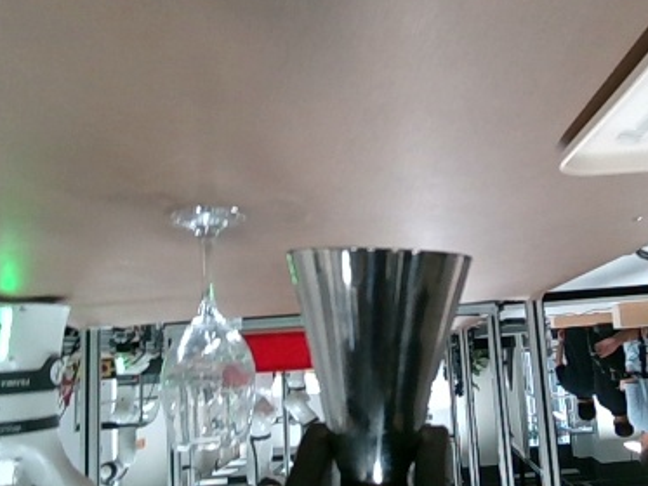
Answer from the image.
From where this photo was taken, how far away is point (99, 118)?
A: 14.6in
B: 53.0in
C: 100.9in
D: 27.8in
A
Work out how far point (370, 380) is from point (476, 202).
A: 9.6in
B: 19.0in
B
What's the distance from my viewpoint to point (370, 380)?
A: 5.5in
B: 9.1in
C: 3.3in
A
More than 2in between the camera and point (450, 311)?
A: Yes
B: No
A
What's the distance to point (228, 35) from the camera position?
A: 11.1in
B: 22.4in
A
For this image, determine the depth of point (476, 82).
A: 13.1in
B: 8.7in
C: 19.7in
A
